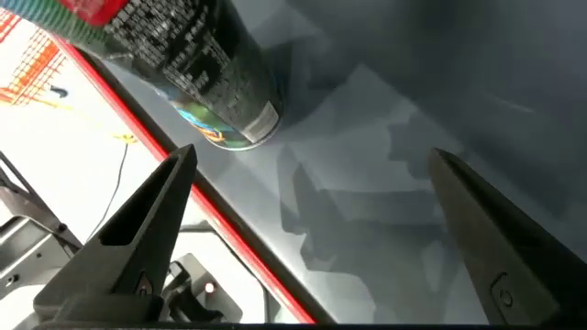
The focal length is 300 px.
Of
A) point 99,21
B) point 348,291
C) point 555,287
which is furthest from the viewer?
point 348,291

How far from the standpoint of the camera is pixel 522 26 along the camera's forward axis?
0.672 feet

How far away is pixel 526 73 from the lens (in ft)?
0.650

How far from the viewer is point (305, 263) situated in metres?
0.197

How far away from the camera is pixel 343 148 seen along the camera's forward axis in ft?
0.677

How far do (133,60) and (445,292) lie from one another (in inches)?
8.01

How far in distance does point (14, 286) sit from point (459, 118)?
0.489 m

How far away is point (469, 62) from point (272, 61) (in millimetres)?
140

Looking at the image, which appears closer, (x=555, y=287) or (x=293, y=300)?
(x=555, y=287)

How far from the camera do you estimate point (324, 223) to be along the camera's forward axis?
198 millimetres

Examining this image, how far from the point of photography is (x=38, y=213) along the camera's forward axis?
37.5cm

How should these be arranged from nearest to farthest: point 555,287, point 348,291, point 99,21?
point 555,287 → point 99,21 → point 348,291

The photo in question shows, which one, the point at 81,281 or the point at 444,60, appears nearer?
the point at 81,281

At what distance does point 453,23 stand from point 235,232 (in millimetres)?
217

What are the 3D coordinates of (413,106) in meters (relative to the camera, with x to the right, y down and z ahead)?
(0.083, -0.041, 0.205)

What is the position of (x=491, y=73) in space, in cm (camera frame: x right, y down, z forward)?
(13.6, -6.3, 20.2)

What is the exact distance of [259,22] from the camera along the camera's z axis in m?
0.238

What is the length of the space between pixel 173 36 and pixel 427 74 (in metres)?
0.172

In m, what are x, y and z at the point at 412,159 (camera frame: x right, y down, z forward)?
(0.080, -0.004, 0.198)

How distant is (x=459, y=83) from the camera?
20.3 centimetres

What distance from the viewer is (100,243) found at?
75 mm

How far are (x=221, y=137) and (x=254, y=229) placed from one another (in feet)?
0.227

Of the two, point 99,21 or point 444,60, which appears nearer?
point 99,21
